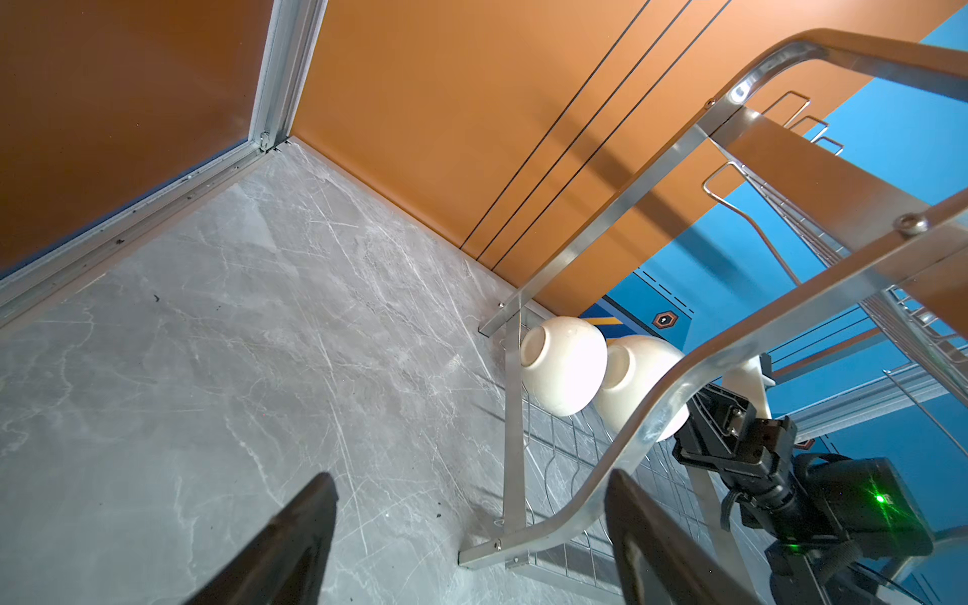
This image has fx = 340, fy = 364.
jaw tip to the cream-white bowl located at column 562, row 349 distance: 0.296 m.
the steel dish rack located at column 875, row 269 left/right of gripper: Right.
TCP vertical move in camera frame for the steel dish rack located at column 875, row 269: Up.
